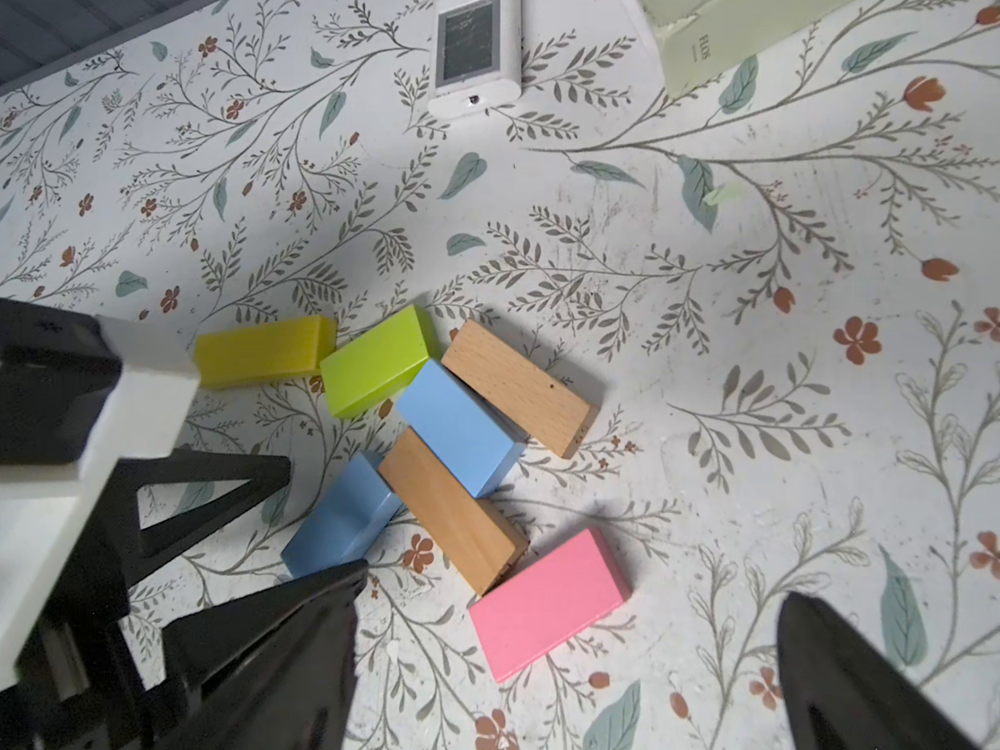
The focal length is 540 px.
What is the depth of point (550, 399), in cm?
23.4
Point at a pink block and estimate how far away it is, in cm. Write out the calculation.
Location: (548, 600)
Edge pixels: (480, 646), (615, 560)
Size in pixels = sqrt((615 - 480)^2 + (646 - 560)^2) = 160 px
Actual size: about 6.4 cm
Depth = focal length * actual size / size in pixels = 540 * 6.4 / 160 = 21.6 cm
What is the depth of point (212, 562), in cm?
28.6
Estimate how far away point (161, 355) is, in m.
0.156
